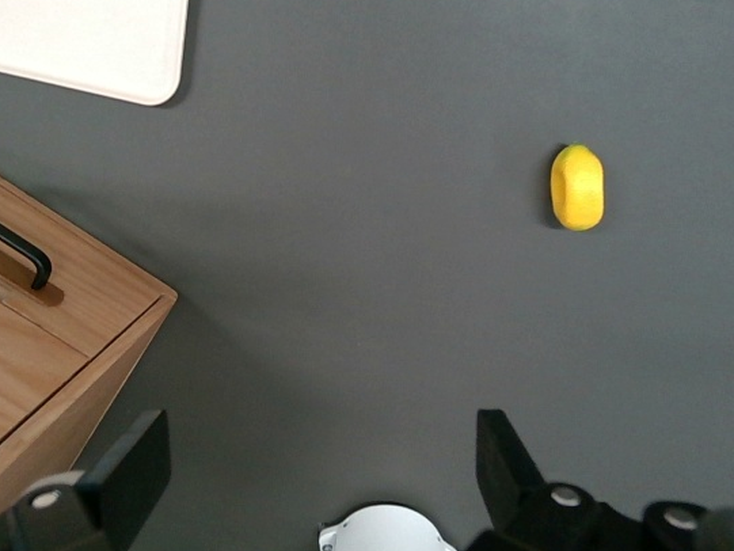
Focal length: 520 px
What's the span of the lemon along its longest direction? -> roughly 3.2 inches
